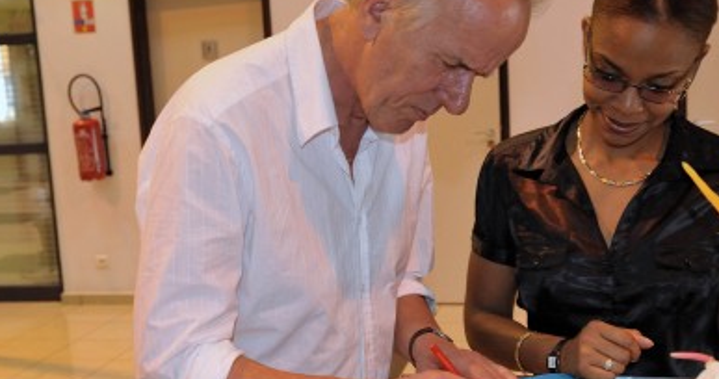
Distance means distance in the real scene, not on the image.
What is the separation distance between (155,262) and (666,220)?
99cm

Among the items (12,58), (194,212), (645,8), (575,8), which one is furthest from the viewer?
(12,58)

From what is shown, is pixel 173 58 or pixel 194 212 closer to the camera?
pixel 194 212

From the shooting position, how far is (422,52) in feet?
4.18

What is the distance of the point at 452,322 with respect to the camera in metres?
5.84

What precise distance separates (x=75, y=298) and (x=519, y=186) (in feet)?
18.5

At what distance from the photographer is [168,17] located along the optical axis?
21.6ft

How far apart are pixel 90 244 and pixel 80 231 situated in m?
0.12

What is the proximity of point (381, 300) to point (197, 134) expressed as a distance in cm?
46

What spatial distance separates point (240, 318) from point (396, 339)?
1.27 feet

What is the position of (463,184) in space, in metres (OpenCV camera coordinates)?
(0.70, -0.03, 6.23)

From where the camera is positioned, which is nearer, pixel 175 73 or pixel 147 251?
pixel 147 251

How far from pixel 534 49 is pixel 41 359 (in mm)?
3583

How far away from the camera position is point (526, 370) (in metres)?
1.71

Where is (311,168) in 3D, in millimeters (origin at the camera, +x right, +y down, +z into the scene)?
(-73, -32, 1406)

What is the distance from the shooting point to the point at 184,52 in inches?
259

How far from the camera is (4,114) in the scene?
23.0 ft

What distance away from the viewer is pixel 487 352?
186cm

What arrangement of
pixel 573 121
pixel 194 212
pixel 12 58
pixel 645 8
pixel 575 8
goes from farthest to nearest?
pixel 12 58 > pixel 575 8 > pixel 573 121 > pixel 645 8 > pixel 194 212

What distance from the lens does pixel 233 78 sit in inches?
52.9

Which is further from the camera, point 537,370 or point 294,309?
point 537,370

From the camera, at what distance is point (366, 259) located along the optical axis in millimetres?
1492

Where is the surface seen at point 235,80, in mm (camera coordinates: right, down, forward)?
(-179, -156, 1343)
